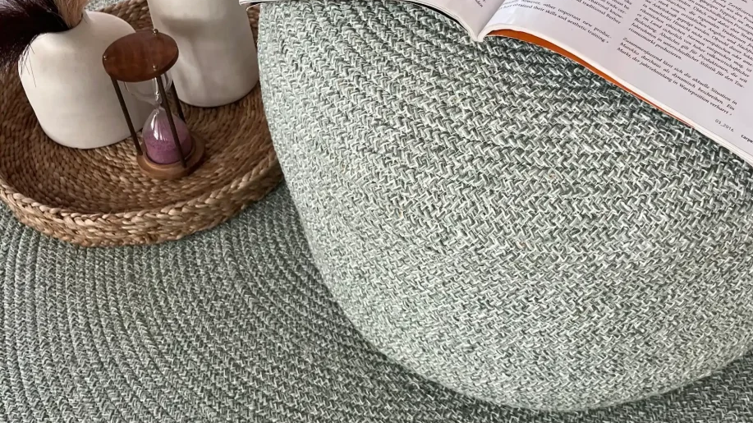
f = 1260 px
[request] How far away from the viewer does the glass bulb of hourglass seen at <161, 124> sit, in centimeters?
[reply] 111.9 cm
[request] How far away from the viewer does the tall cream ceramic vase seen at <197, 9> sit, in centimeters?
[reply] 111.5 cm
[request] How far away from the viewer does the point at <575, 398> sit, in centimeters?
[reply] 95.5 cm
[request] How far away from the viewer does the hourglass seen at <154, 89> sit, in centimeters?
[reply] 112.4 cm
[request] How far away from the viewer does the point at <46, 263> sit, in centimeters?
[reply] 113.0 cm
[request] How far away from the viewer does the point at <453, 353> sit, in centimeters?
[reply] 95.2 cm
